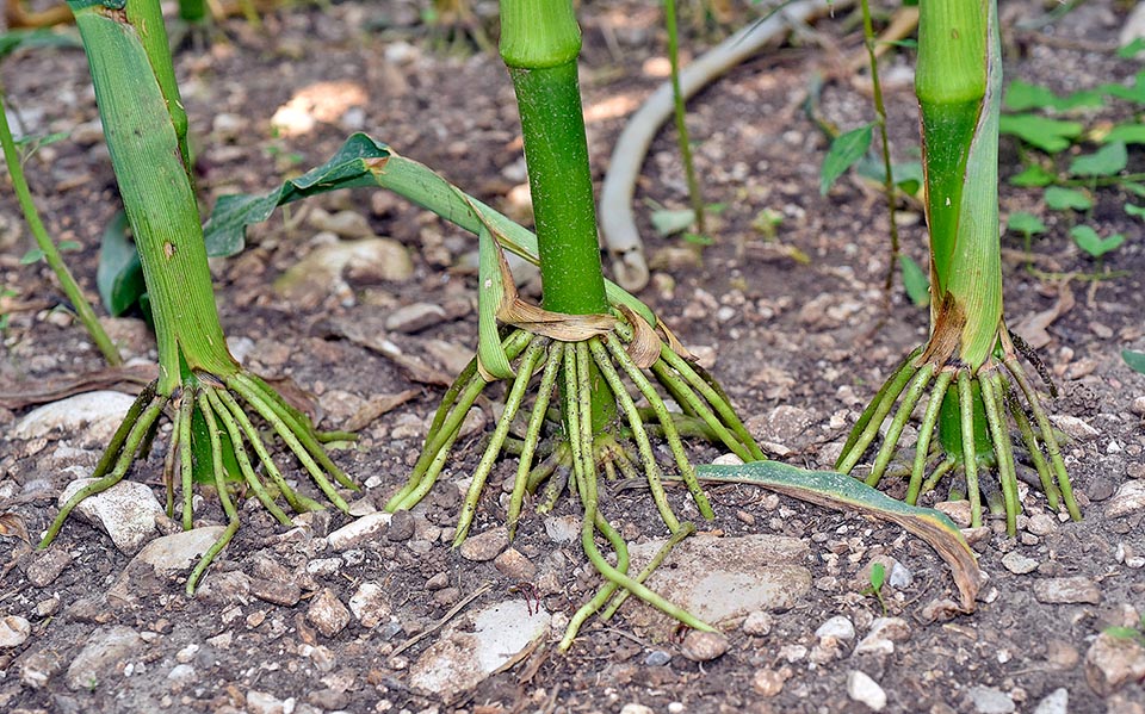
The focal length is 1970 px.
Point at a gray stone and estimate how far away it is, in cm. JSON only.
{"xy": [723, 576], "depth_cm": 68.5}
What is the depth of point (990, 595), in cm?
66.7
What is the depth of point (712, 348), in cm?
84.7
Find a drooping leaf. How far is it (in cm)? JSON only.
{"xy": [396, 180], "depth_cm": 72.1}
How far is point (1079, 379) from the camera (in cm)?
78.2
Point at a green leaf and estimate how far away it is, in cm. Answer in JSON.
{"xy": [864, 504], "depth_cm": 69.3}
